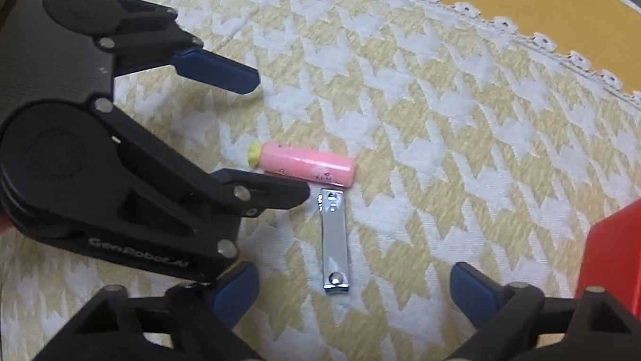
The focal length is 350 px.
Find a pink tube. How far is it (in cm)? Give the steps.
Position in the image: (315, 166)
Edge pixels: (248, 152), (354, 173)
Apparent size = √((354 - 248)² + (173 - 152)²) = 108 px
Physical size ≈ 6.3 cm
Depth = focal length × physical size / apparent size = 350 × 6.3 / 108 = 20.4 cm
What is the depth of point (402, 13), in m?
0.257
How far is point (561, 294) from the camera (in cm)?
17.6
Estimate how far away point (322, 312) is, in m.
0.174
